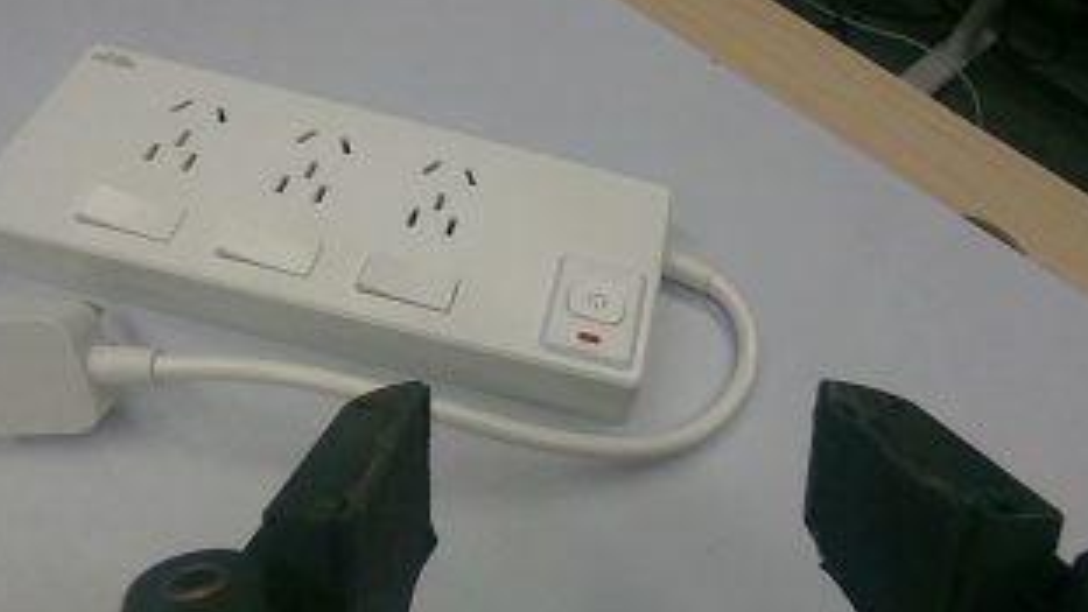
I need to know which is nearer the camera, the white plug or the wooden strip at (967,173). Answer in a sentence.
Of the white plug and the wooden strip at (967,173), nearest the camera position is the white plug.
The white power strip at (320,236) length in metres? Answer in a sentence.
The true length of the white power strip at (320,236), not its pixel size, is 0.214 meters.
